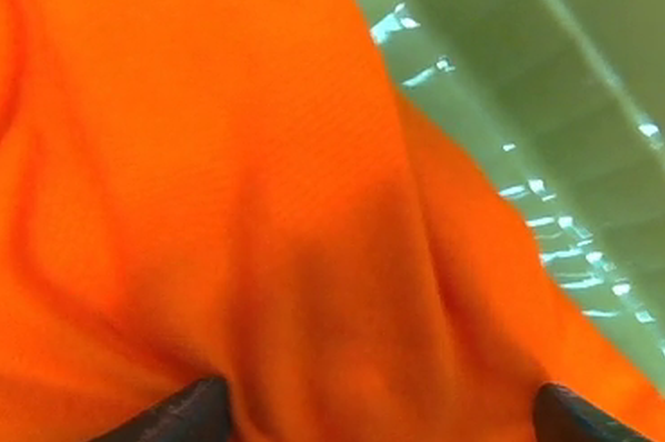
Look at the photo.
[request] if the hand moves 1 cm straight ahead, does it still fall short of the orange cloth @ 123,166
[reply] yes
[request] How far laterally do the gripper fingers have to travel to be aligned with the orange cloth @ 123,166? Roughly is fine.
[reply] 5 cm to the left
